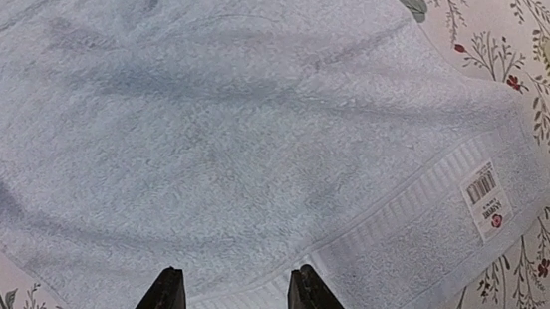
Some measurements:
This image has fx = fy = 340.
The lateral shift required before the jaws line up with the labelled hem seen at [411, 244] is 0.105 m right.
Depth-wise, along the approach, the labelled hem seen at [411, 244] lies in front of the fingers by 0.058 m.
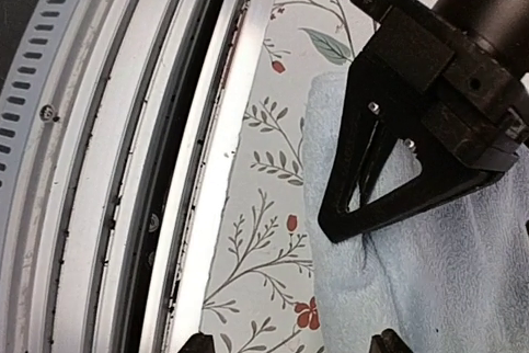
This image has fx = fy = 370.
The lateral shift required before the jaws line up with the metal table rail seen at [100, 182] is 0.108 m left.
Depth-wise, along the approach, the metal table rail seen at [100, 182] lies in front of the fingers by 0.109 m.
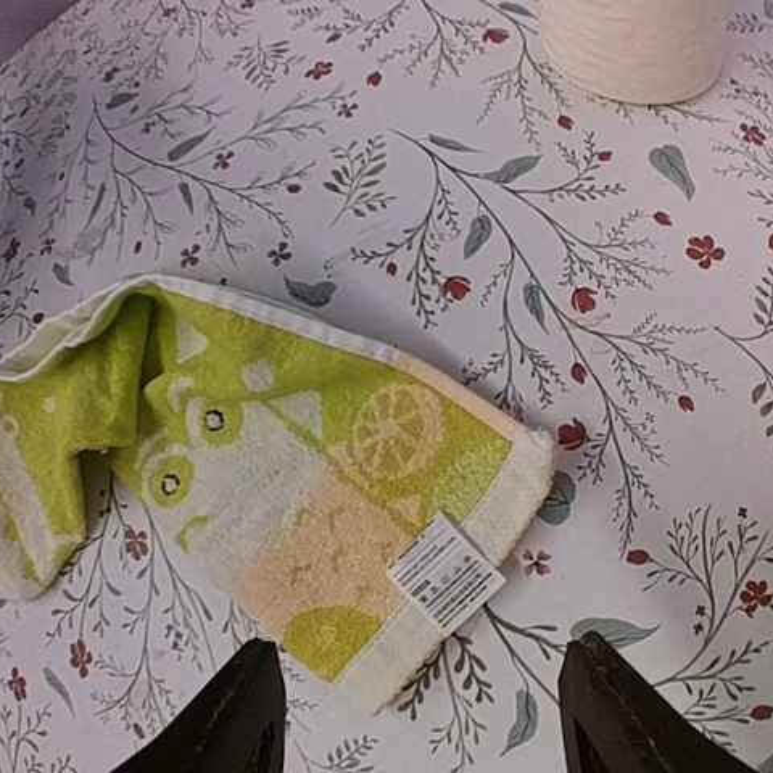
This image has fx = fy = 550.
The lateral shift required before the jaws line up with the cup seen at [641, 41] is 0.099 m right.
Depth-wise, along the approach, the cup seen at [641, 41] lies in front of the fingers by 0.178 m.
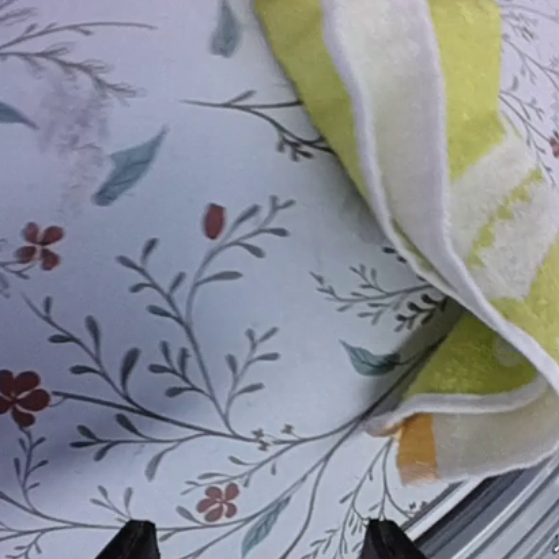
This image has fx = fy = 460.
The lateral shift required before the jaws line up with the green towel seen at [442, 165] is 0.050 m right.
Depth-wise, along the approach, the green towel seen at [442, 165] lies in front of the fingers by 0.062 m.
